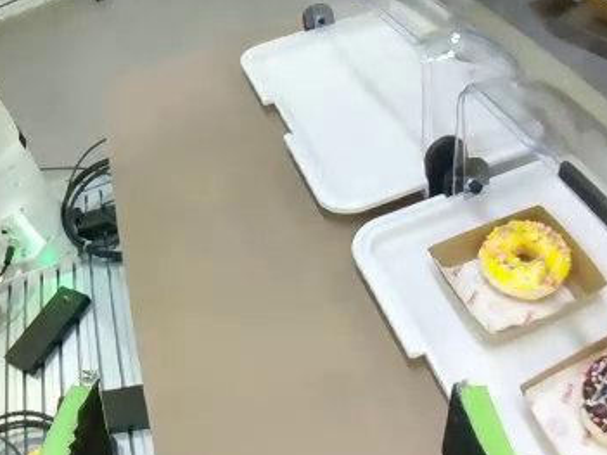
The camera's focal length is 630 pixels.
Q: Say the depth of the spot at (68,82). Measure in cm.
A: Roughly 298.1 cm from the viewpoint.
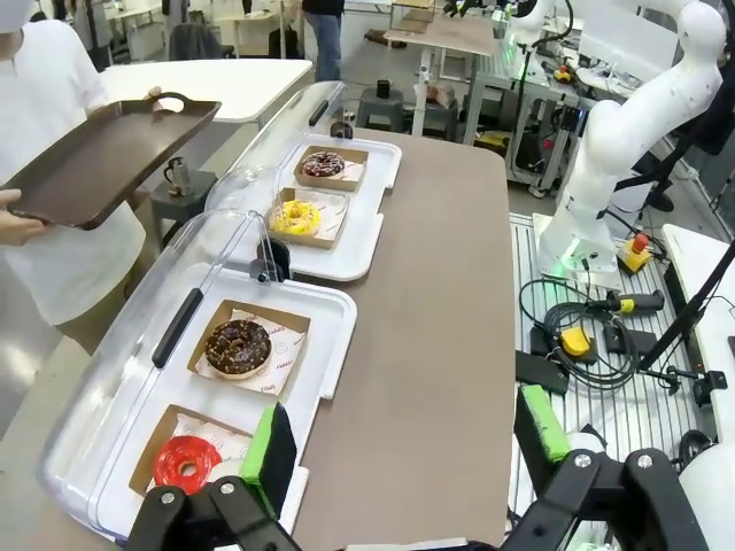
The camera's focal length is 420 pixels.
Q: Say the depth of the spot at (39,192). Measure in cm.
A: Roughly 49.6 cm from the viewpoint.
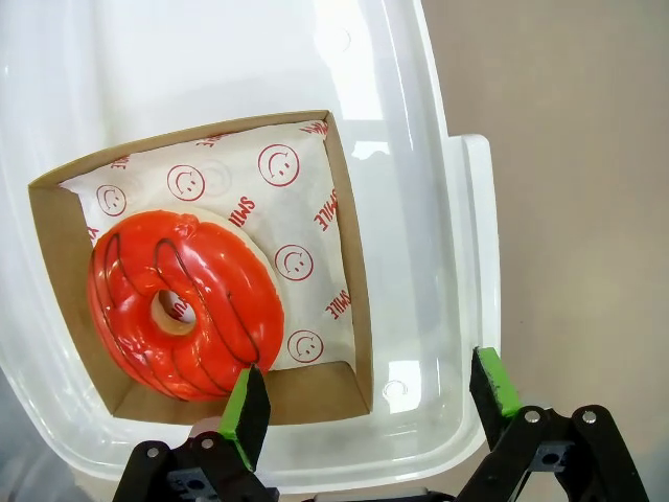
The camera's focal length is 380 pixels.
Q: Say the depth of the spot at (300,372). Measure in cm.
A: Roughly 18.2 cm from the viewpoint.
